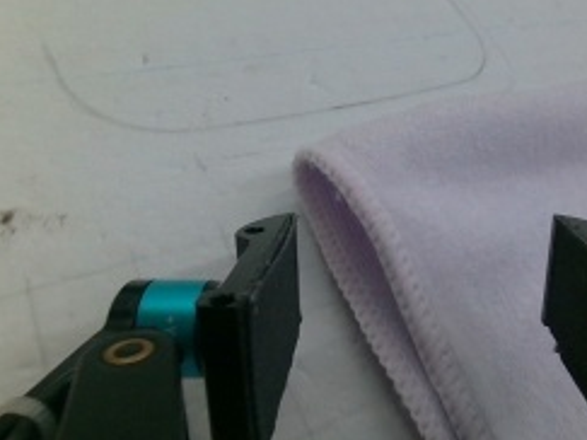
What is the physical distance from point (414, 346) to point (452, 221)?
0.138 ft

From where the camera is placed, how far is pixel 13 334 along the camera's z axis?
0.105 metres

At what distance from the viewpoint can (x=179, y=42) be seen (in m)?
0.160

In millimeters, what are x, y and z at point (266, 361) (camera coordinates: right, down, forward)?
(-4, 20, 75)

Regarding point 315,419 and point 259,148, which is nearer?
point 315,419

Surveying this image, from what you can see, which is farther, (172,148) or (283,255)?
(172,148)

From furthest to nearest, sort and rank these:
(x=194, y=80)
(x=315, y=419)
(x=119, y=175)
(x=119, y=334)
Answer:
(x=194, y=80), (x=119, y=175), (x=315, y=419), (x=119, y=334)

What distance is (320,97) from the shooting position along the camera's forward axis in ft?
0.517

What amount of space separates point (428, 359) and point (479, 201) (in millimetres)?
62

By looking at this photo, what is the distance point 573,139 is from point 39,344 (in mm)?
161

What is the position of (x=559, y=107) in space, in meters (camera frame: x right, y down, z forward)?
(0.089, -0.038, 0.166)

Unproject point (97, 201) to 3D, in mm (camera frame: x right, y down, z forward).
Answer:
(-43, -4, 125)

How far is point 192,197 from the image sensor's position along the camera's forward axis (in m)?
0.130

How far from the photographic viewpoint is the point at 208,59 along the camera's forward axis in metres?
0.158

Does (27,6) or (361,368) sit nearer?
(361,368)

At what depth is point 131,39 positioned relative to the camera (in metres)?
0.157

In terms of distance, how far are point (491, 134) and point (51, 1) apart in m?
0.132

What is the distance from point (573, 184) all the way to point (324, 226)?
0.319 ft

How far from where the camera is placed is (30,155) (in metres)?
0.129

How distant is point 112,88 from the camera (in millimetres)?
145

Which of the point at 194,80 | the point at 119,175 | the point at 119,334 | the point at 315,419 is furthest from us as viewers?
the point at 194,80

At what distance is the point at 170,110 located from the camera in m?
0.144
